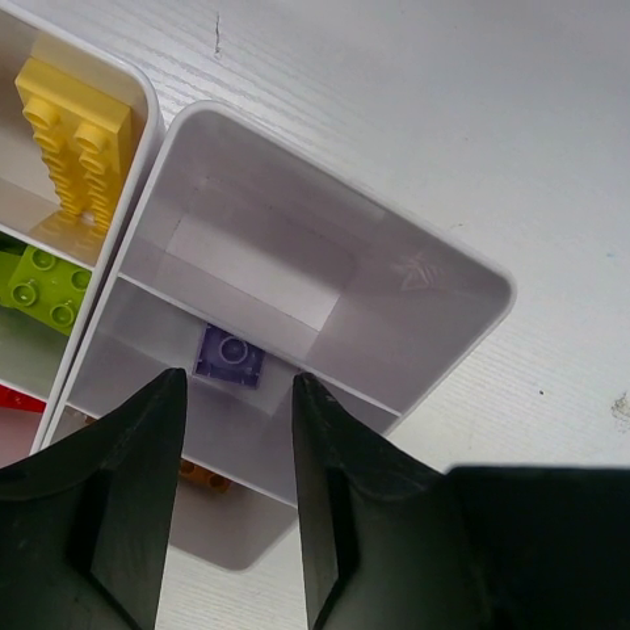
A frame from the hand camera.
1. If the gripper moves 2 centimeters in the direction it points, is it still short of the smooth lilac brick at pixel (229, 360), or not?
Yes
